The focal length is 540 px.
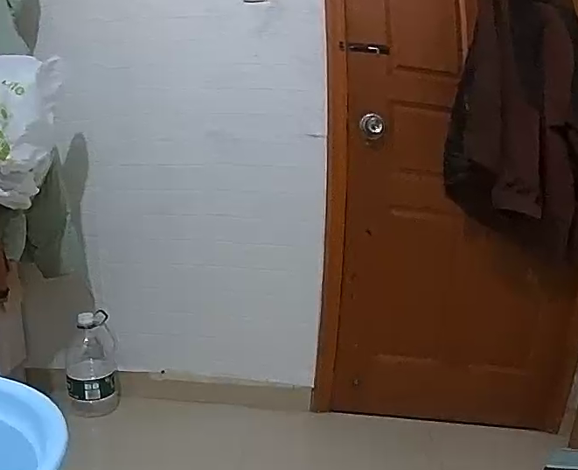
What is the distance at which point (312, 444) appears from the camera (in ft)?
4.859

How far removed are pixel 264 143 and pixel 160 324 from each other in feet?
2.164

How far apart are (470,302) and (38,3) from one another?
1619 mm

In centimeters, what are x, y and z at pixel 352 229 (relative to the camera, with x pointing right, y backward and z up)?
(18.8, -158.8, 2.1)

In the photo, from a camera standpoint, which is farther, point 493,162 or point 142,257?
point 142,257

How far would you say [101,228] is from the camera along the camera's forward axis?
63.42 inches

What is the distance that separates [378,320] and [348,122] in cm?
59.6

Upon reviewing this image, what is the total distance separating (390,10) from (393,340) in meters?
0.996

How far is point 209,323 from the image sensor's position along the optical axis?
1.653 metres

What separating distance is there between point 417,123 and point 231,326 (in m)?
0.851

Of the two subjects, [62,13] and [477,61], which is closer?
[477,61]

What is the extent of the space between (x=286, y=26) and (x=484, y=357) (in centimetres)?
115.8

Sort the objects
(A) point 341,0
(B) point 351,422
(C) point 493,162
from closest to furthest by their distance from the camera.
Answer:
(C) point 493,162, (A) point 341,0, (B) point 351,422

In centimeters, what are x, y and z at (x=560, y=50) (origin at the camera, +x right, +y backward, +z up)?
(76.1, -129.9, 55.9)

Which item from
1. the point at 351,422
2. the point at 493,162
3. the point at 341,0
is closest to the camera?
the point at 493,162

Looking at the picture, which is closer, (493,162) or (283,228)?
(493,162)

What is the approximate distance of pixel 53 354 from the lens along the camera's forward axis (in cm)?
167.8

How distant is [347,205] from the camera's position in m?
1.576

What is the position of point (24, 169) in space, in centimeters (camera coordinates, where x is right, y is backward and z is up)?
(-57.8, -111.2, 17.7)

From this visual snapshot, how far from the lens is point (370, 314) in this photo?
63.87 inches

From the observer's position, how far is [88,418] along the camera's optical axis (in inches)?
59.06

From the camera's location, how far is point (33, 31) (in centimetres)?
148.2

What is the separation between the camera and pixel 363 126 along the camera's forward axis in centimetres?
154.2
